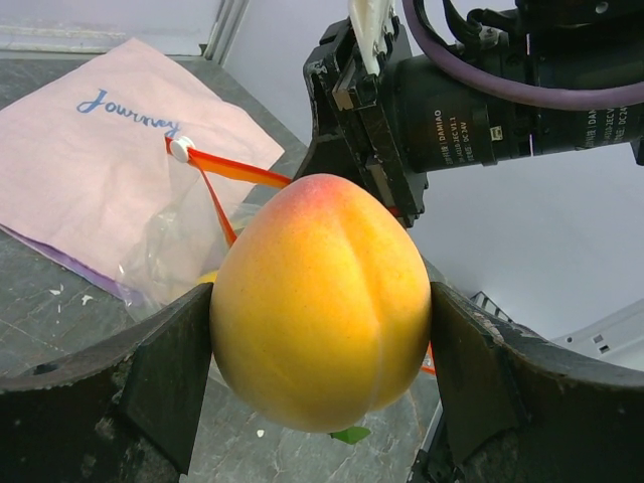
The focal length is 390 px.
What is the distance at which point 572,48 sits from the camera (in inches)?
5.77

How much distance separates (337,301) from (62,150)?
0.437 metres

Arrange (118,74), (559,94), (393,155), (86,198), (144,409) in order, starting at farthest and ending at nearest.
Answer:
(118,74)
(86,198)
(393,155)
(559,94)
(144,409)

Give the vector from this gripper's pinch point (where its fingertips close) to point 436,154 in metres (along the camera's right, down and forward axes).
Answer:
(0.053, -0.059, 0.034)

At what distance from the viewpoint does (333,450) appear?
390 millimetres

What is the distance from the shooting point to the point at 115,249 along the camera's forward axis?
39.8 centimetres

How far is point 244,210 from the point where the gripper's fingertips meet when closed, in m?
0.403

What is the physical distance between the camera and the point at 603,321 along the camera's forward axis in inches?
15.05

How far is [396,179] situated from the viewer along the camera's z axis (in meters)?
0.188

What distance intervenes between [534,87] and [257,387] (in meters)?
0.149

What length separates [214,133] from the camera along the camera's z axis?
602 millimetres

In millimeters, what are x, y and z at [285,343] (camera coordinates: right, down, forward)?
(-12, 28, 108)

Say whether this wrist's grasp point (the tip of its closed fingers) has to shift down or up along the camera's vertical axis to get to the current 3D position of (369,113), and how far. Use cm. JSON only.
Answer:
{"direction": "up", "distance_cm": 7.3}

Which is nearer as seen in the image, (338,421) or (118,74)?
(338,421)

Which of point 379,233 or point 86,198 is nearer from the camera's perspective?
point 379,233

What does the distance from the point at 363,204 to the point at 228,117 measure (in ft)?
1.914

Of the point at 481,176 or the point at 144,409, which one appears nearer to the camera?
the point at 144,409

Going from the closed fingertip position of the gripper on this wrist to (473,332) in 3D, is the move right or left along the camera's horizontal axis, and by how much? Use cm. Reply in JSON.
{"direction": "right", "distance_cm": 4.0}

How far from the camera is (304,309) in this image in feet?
0.354

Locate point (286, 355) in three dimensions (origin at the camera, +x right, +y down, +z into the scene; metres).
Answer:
(-0.012, 0.032, 0.108)

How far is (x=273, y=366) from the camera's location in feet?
0.359

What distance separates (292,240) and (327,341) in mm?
30

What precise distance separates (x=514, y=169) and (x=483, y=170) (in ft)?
0.157

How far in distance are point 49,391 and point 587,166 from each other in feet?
2.264

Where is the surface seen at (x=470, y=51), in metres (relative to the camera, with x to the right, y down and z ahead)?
(0.060, -0.080, 0.165)

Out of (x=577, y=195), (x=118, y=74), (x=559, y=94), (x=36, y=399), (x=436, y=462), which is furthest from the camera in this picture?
(x=577, y=195)

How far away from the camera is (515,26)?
155mm
